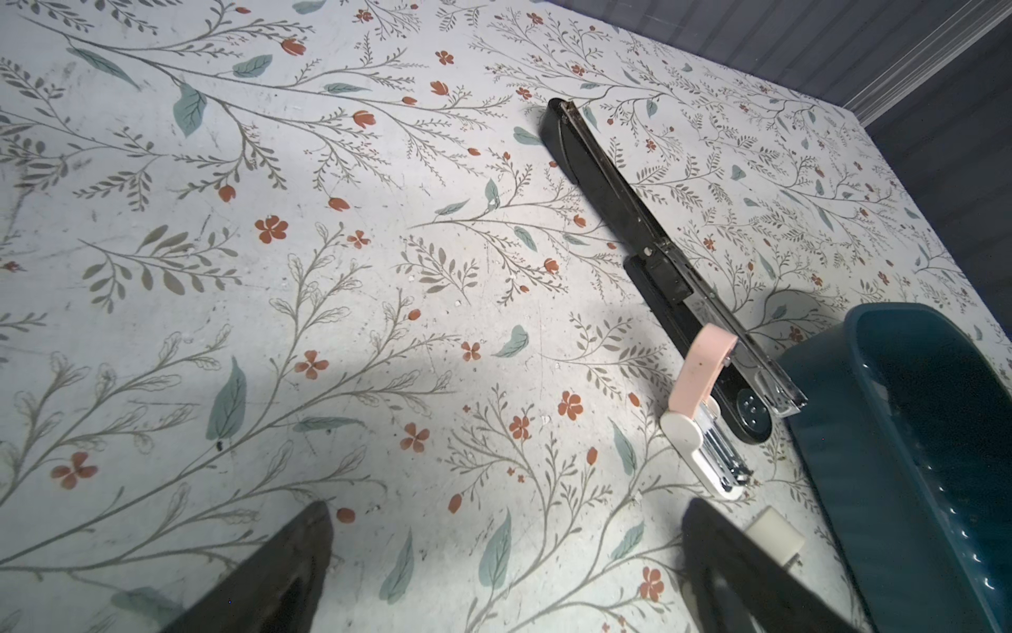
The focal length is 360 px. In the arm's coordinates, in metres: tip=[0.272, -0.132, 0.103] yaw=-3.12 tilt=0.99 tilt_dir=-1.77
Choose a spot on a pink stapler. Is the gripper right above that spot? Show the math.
Pink stapler: at (690, 418)
Where the gripper would land: (444, 521)
Offset right in the picture ≈ 0.141 m
Offset up in the picture ≈ 0.049 m
Picture right, in the arm's axes = (cos(yaw), sin(yaw)) = (cos(-3.12), sin(-3.12)) = (-1.000, -0.022)
Picture up, in the arm's axes = (-sin(yaw), cos(yaw)) = (0.022, -1.000)
Move = offset right × picture right + offset up × picture up = 0.141 × (-1.000, -0.022) + 0.049 × (0.022, -1.000) = (-0.140, -0.052) m
Target = tip + move = (0.272, -0.132) + (-0.140, -0.052) = (0.132, -0.184) m
Distance to move = √((-0.140)² + (-0.052)²) = 0.149 m
Lined up (within 0.02 m)? 0.149 ≥ 0.02, so no
